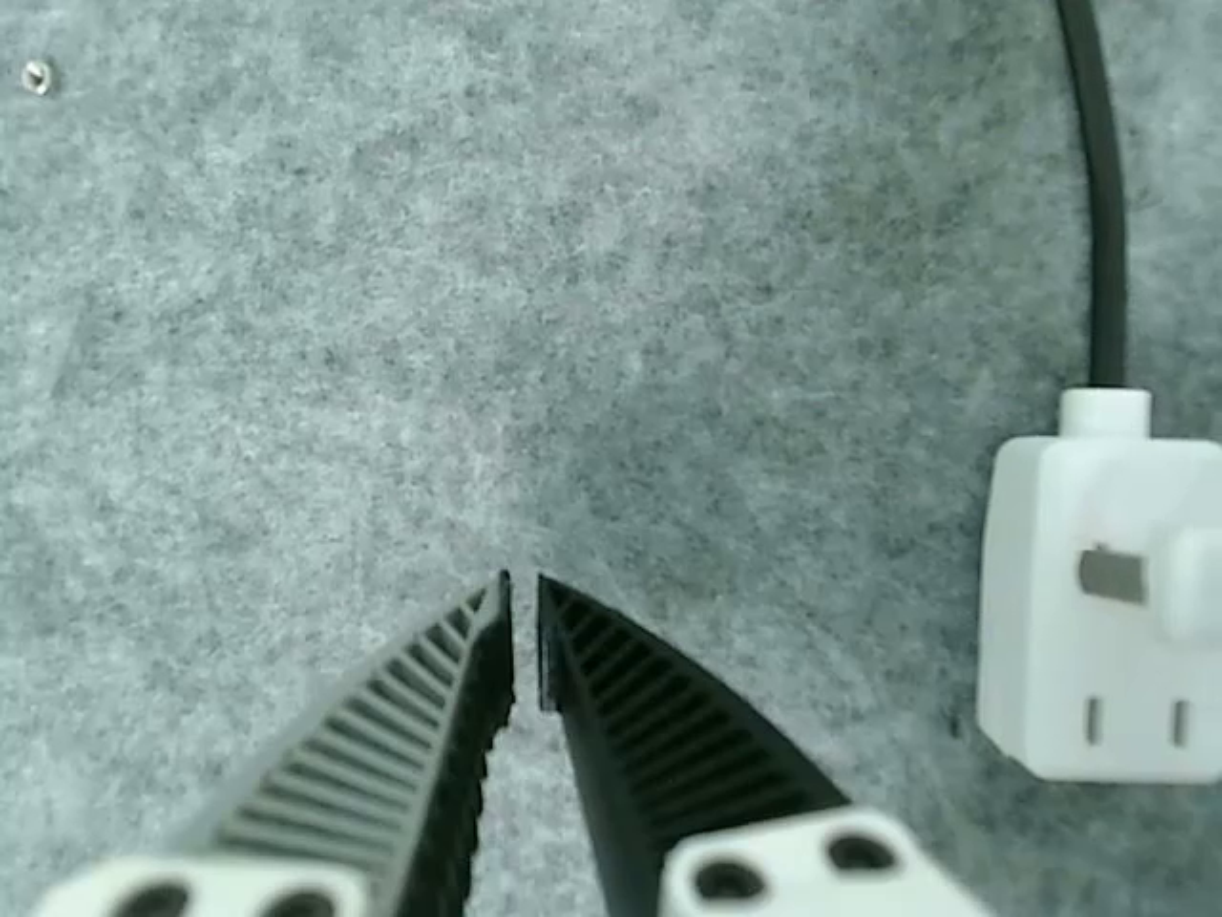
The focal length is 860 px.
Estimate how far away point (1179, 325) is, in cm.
13.6
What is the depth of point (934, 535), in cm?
13.9
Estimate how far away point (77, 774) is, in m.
0.149
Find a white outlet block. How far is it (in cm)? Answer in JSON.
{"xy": [1106, 633], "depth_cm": 11.9}
